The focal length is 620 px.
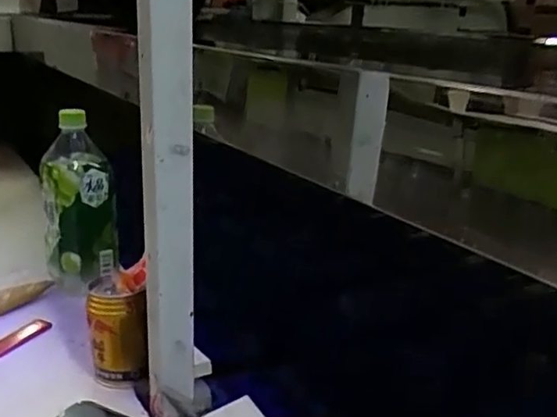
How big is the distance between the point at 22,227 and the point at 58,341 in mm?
502

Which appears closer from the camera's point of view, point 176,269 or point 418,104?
point 176,269

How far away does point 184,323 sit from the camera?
0.49m

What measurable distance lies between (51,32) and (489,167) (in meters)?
0.96

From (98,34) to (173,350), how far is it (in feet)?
1.74

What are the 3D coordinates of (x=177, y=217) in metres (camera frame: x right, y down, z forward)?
(-0.075, 0.007, 0.458)

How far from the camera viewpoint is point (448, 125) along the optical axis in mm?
1142

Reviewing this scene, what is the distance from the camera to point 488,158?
1108 mm

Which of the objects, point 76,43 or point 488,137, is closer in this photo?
point 488,137

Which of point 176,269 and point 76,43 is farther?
point 76,43

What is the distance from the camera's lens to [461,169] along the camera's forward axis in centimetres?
119.3

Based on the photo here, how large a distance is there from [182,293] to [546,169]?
777mm

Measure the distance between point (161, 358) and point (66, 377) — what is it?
0.13 metres

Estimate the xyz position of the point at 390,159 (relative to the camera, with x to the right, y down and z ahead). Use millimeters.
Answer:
(227, -99, 1284)

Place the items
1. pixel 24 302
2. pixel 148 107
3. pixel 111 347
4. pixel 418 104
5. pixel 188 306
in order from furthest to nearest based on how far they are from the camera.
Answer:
1. pixel 418 104
2. pixel 24 302
3. pixel 111 347
4. pixel 188 306
5. pixel 148 107

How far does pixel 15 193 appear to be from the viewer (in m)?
1.19

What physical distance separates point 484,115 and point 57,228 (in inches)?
25.55

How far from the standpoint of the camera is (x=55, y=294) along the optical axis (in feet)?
2.38

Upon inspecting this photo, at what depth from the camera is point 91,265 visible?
0.72 metres

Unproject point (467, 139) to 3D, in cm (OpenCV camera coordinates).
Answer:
(33.3, -12.1, 112.3)

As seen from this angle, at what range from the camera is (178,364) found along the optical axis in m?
0.50

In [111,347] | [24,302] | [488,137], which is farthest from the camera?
[488,137]

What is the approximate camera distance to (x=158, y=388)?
50.6 cm
